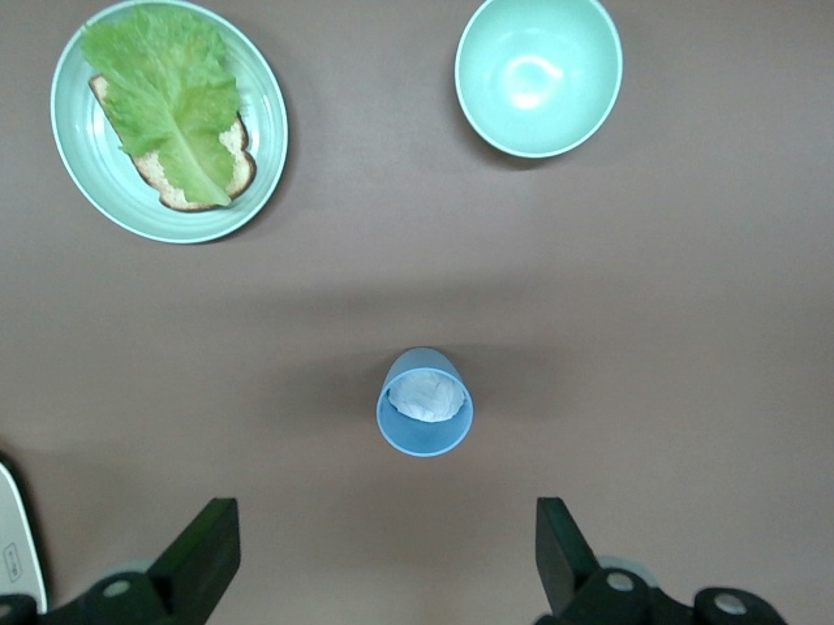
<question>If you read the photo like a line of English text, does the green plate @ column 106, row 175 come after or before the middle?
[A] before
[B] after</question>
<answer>A</answer>
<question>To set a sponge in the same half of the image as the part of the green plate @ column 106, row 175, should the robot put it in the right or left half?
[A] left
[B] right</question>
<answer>A</answer>
